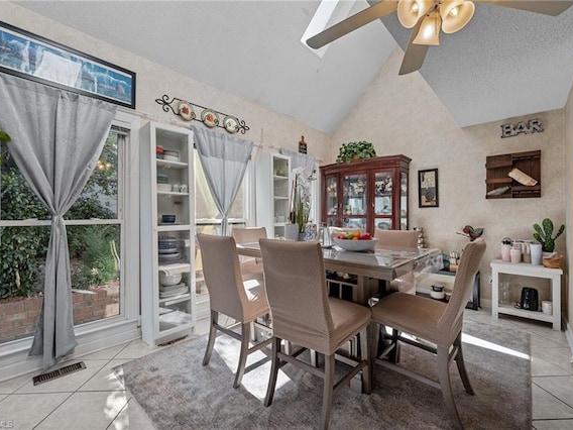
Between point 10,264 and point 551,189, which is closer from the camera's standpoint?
point 10,264

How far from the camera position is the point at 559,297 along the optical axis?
2.55 metres

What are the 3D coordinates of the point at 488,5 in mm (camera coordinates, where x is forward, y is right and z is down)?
(1451, 1118, -1156)

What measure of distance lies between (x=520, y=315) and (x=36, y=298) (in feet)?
14.7

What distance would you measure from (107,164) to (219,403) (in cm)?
220

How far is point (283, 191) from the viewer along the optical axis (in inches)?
154

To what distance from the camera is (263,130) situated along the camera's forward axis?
3.73 meters

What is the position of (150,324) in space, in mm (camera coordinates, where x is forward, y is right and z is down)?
(2385, -1191, 963)

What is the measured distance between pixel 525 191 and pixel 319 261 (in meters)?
3.19

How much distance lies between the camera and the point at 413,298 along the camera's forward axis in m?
1.83

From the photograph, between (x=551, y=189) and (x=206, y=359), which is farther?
(x=551, y=189)

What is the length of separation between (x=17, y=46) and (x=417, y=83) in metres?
4.34

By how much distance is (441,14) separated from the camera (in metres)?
1.40

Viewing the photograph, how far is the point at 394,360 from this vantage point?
2010 millimetres

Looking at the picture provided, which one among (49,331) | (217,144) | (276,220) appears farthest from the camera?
(276,220)

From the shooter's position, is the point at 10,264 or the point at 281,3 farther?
the point at 281,3

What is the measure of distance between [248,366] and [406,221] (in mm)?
2973

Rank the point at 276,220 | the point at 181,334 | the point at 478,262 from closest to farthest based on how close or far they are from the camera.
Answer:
the point at 478,262
the point at 181,334
the point at 276,220

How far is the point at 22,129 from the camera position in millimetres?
1929

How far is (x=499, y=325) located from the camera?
271 cm

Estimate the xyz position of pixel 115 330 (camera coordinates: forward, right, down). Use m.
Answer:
(2.43, -1.52, 1.03)

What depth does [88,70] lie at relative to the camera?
7.40 feet

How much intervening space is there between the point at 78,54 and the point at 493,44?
3.10 metres
